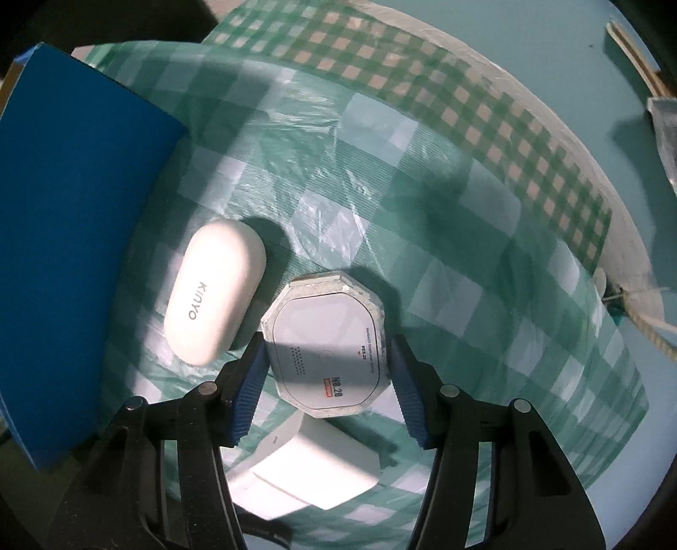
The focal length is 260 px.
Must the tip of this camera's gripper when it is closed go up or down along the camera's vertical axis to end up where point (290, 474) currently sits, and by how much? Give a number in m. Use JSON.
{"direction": "down", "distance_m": 0.070}

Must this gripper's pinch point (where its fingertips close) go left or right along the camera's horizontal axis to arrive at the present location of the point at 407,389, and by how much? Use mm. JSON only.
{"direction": "right", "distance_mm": 28}

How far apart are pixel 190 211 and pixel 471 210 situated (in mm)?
145

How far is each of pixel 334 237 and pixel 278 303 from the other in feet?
0.129

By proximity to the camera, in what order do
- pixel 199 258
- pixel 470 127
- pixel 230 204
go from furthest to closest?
pixel 470 127 > pixel 230 204 > pixel 199 258

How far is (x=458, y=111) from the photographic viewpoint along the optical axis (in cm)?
38.6

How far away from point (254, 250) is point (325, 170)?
0.050 m

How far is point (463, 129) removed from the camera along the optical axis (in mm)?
396

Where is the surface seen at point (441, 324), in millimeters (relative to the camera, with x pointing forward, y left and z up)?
(121, -57, -26)

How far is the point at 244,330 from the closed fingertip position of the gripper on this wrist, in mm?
45

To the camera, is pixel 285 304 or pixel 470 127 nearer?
pixel 285 304

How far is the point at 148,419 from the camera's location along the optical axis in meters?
0.060

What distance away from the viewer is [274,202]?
121 mm

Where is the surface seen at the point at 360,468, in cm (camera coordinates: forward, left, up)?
(10.8, -1.7, -10.1)

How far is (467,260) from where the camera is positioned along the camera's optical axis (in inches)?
4.53

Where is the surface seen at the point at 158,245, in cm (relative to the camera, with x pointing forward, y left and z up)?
(12.8, 9.9, 1.6)

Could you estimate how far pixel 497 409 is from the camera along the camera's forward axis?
0.214ft

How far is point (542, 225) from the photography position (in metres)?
0.107

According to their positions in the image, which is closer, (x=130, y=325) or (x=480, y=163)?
(x=480, y=163)

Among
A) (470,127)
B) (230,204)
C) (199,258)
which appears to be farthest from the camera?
(470,127)

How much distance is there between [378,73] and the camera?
1.319 feet

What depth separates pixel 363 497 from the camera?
0.458 ft

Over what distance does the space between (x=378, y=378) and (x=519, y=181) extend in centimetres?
53.4

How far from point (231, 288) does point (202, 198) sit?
0.190 ft

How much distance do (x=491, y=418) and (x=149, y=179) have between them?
7.61 inches

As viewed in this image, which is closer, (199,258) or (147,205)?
(199,258)

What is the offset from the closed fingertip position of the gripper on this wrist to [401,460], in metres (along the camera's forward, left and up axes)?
(0.004, -0.046, -0.085)
